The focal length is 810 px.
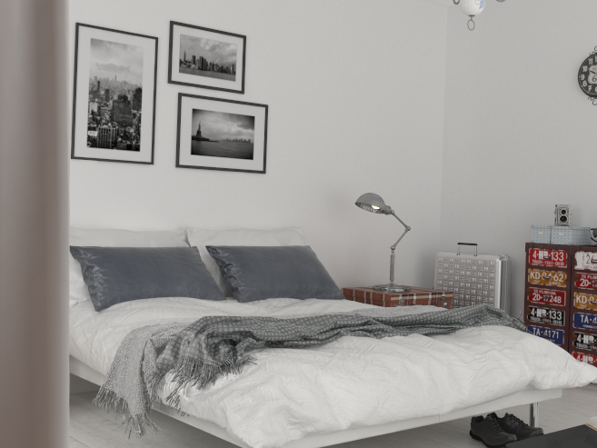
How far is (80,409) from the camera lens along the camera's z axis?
435cm

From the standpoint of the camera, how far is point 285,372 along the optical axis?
3.03 metres

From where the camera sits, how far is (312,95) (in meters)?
5.94

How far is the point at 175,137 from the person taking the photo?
5230 mm

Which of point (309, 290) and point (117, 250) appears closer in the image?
point (117, 250)

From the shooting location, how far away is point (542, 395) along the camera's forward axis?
156 inches

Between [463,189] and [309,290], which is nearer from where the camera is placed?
[309,290]

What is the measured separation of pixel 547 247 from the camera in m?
5.72

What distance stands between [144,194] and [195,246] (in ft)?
1.65

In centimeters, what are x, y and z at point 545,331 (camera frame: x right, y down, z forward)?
(175, 76, 572)

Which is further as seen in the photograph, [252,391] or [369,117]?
[369,117]

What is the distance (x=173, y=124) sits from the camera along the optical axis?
17.1 ft

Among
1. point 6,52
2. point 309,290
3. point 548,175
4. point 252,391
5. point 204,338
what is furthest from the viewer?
point 548,175

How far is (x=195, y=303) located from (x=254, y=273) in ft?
1.77

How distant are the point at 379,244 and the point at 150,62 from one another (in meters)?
2.39

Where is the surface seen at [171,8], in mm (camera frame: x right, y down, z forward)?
(-820, -1389, 5177)

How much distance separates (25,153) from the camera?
73 cm

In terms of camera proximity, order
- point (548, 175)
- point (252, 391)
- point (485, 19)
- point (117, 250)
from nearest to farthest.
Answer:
point (252, 391) → point (117, 250) → point (548, 175) → point (485, 19)

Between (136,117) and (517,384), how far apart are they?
9.21 feet

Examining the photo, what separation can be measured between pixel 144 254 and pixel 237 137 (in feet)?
4.33

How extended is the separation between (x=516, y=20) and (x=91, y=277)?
392 cm

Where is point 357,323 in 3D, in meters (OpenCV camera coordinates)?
(0.28, 0.47, 3.77)

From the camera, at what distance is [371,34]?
6289mm
